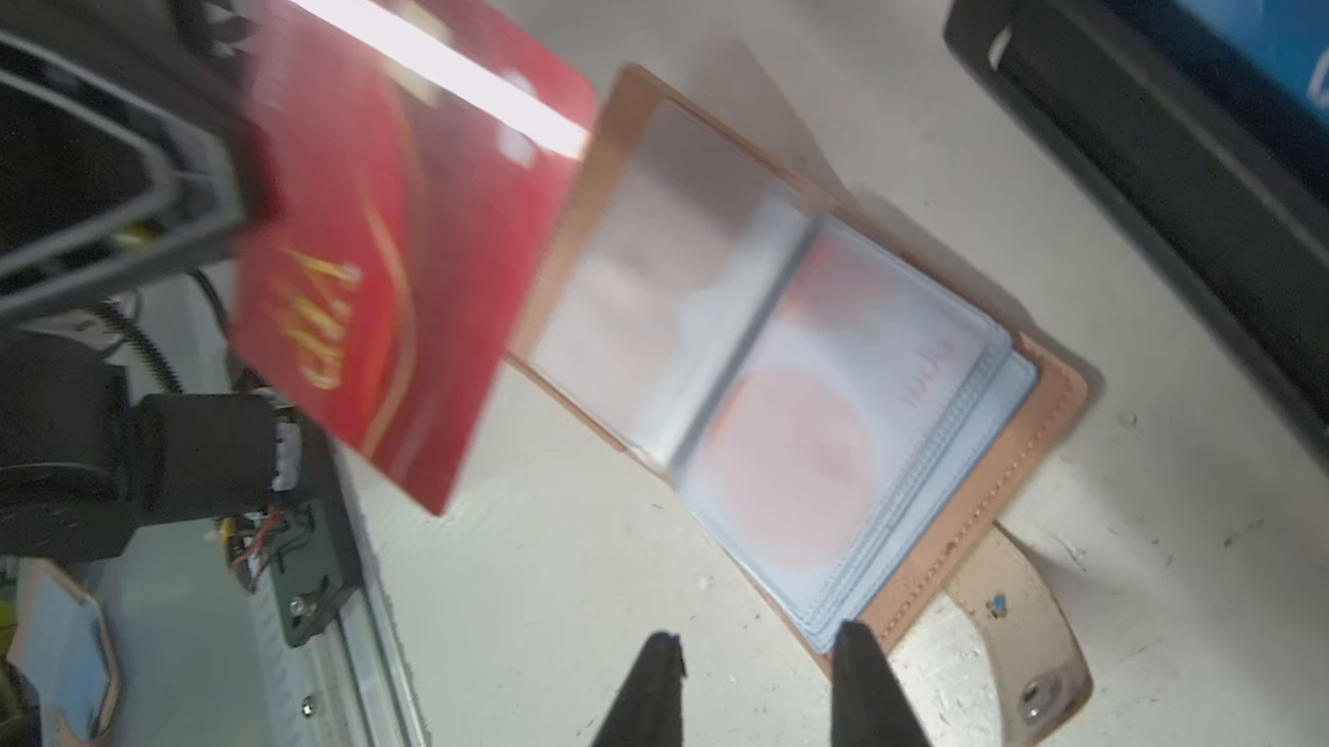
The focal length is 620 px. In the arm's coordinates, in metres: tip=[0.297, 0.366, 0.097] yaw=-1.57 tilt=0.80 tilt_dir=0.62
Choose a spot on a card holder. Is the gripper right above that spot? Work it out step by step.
Card holder: at (1057, 407)
Going straight down, the gripper lands at: (867, 563)
Gap right in the image ≈ 0.047 m
Gap up in the image ≈ 0.038 m
Image right, in the arm's axes = (cos(yaw), sin(yaw)) = (cos(-1.57), sin(-1.57)) = (0.001, -1.000)
Image up, in the arm's axes = (-sin(yaw), cos(yaw)) = (1.000, 0.001)
Move = gap right * image right + gap up * image up = 0.047 * (0.001, -1.000) + 0.038 * (1.000, 0.001) = (0.038, -0.047) m
New position = tip + move = (0.297, 0.366) + (0.038, -0.047) = (0.335, 0.319) m
Length of the move = sqrt(0.038^2 + (-0.047)^2) = 0.060 m
Lined up (within 0.02 m)? 0.060 >= 0.02, so no
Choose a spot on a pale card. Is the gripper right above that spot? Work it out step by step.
Pale card: at (802, 464)
Going straight down, the gripper lands at: (867, 563)
Gap right in the image ≈ -0.017 m
Gap up in the image ≈ 0.023 m
Image right, in the arm's axes = (cos(yaw), sin(yaw)) = (cos(-1.57), sin(-1.57)) = (0.001, -1.000)
Image up, in the arm's axes = (-sin(yaw), cos(yaw)) = (1.000, 0.001)
Move = gap right * image right + gap up * image up = -0.017 * (0.001, -1.000) + 0.023 * (1.000, 0.001) = (0.023, 0.017) m
New position = tip + move = (0.297, 0.366) + (0.023, 0.017) = (0.320, 0.383) m
Length of the move = sqrt(0.023^2 + 0.017^2) = 0.029 m
Lined up (within 0.02 m)? 0.029 >= 0.02, so no
